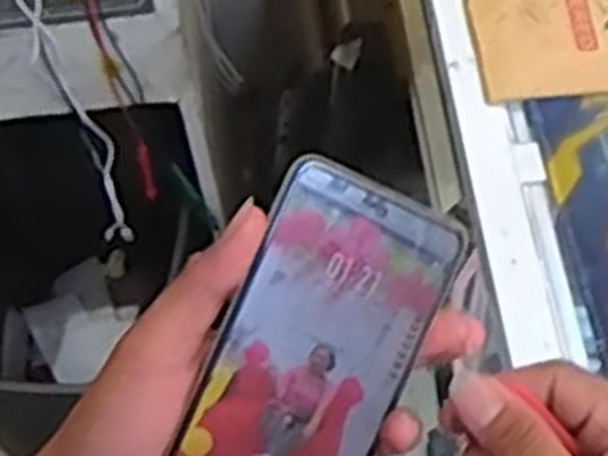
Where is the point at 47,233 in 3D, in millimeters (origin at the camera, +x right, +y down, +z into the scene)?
(-312, 9, 1334)

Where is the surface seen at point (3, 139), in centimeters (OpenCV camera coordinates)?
(-35.2, -10.2, 130.3)

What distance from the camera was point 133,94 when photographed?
42.85 inches

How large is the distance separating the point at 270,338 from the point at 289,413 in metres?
0.03

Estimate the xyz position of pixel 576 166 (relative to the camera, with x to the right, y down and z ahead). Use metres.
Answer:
(0.145, -0.033, 0.556)

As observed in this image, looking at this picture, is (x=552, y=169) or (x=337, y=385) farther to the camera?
(x=552, y=169)

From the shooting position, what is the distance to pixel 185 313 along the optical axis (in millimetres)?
392

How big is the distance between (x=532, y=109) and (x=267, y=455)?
273mm

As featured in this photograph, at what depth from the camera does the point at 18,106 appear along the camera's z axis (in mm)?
1084

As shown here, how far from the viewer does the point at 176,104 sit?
43.16 inches

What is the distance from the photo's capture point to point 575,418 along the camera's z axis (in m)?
0.39

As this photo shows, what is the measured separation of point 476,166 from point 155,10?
53.4cm

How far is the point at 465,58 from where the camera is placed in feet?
1.96

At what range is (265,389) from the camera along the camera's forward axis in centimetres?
39.6

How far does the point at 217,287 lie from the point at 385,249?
0.213ft

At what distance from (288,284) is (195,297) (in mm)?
34

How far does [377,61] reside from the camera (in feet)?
3.54

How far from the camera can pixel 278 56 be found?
1259mm

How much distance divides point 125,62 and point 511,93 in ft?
1.83
